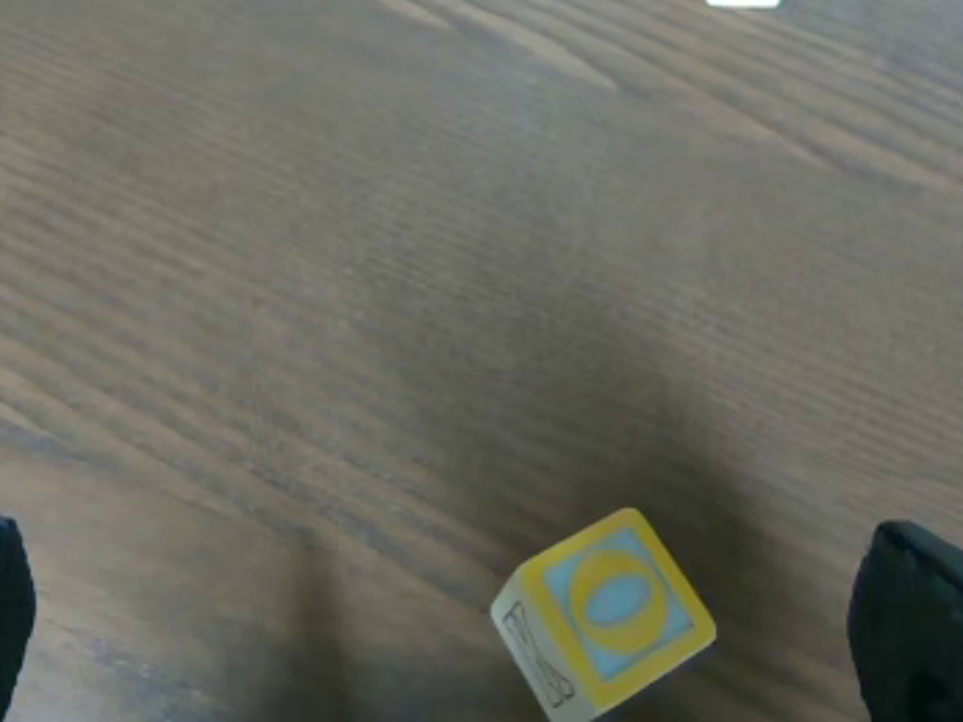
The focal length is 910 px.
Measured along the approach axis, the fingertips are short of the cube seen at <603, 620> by 51 millimetres.
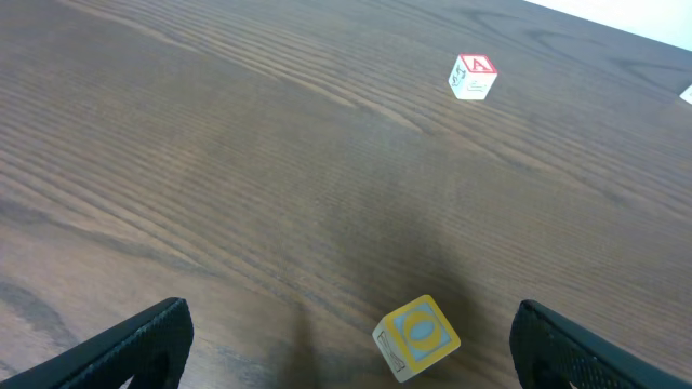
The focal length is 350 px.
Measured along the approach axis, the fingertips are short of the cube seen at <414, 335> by 52 millimetres.
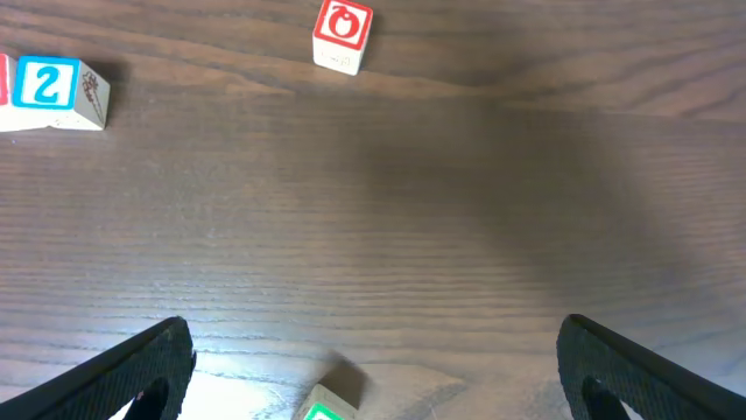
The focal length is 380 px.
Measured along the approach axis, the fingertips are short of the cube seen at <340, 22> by 174 millimetres.
